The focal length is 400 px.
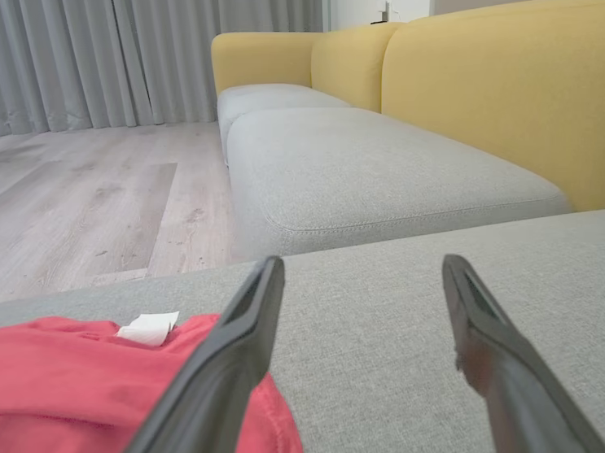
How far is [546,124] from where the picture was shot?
73.0 centimetres

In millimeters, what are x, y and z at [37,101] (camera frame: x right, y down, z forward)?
(-1947, -927, 3223)

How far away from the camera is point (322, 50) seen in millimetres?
2328

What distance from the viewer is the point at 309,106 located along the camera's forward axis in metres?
1.587

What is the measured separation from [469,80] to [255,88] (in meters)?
1.563

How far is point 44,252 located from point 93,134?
207.5 cm

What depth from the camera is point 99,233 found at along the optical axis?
1435mm

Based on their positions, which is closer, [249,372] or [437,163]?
[249,372]

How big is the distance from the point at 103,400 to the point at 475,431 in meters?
0.168

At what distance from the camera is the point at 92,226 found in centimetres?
149.3

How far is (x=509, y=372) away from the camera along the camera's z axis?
0.218ft

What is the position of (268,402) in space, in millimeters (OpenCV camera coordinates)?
(-17, 91, 207)

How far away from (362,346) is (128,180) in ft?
6.378

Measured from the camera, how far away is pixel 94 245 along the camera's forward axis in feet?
4.395

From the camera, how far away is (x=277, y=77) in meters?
2.642

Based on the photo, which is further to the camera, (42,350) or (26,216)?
(26,216)

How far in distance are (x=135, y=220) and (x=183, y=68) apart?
2.223m

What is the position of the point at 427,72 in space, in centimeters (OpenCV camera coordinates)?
(38.5, -47.5, 119.1)

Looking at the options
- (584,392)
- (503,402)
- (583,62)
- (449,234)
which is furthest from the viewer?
(583,62)

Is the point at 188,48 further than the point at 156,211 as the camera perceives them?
Yes

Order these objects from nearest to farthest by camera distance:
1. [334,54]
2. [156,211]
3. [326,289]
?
[326,289]
[156,211]
[334,54]

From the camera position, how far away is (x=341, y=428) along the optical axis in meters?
0.197

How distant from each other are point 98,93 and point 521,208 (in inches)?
134.57
